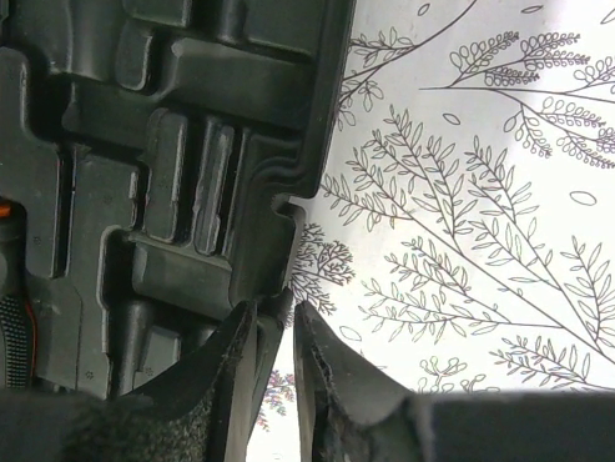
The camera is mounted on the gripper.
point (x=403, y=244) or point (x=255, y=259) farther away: point (x=403, y=244)
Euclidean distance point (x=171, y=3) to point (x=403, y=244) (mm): 105
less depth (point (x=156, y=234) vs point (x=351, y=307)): point (x=156, y=234)
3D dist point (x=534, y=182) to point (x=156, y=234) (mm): 122
